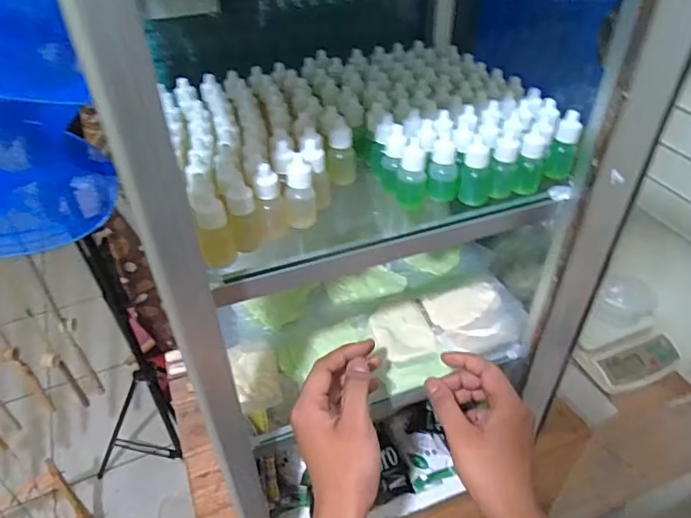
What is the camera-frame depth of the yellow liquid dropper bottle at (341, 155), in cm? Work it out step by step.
Edges: (341, 117), (341, 185)
Physical size parallel to the image plane ≈ 5.7 cm
Size in the image = 185 − 117 = 68 px
Focal length ≈ 510 px
Distance from the camera = focal length × physical size ÷ size in the image = 510 × 5.7 ÷ 68 = 42.8 cm
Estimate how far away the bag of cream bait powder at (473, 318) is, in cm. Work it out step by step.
Edges: (427, 315), (528, 316)
Physical size parallel to the image plane ≈ 11.3 cm
Size in the image = √((528 − 427)² + (316 − 315)²) = 101 px
Distance from the camera = focal length × physical size ÷ size in the image = 510 × 11.3 ÷ 101 = 57.1 cm
